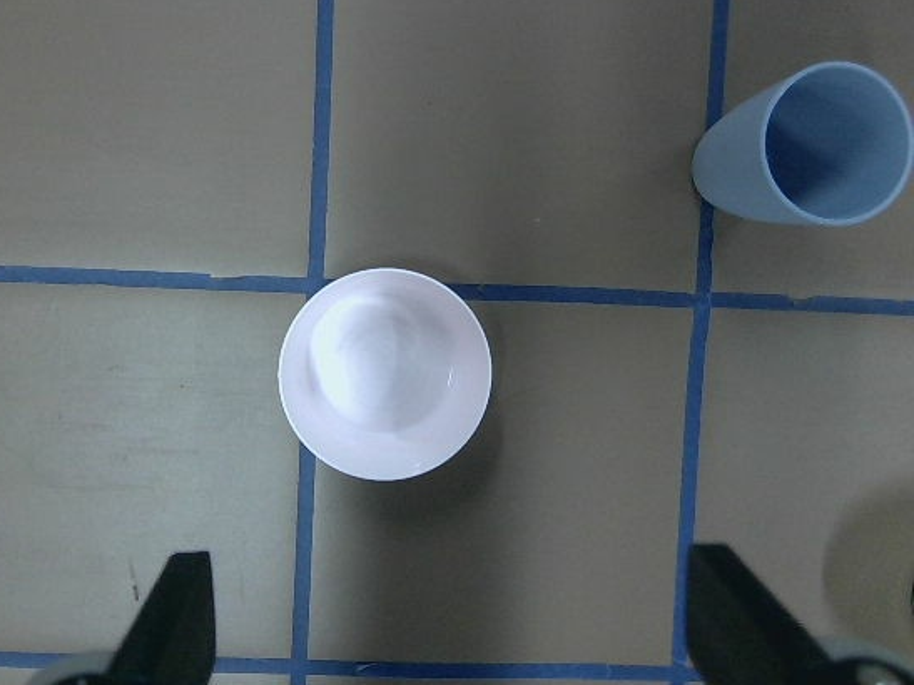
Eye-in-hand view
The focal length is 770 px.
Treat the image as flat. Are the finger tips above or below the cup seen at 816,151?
Below

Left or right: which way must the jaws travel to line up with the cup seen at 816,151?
Right

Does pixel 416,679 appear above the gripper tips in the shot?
No

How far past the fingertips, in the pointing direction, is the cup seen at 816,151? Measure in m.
Around 0.295 m

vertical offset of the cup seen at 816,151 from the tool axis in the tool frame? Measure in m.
0.102 m up

